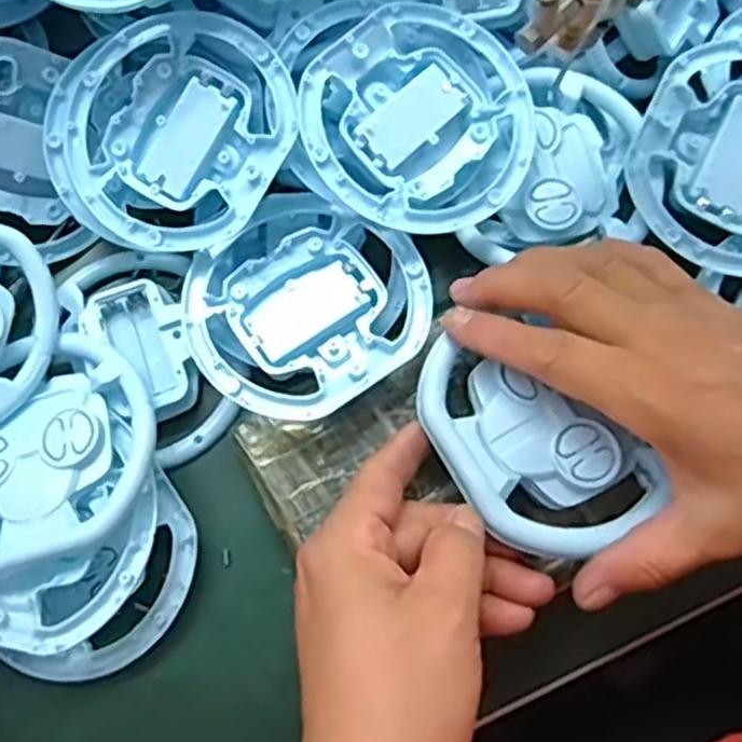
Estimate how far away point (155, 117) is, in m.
0.36
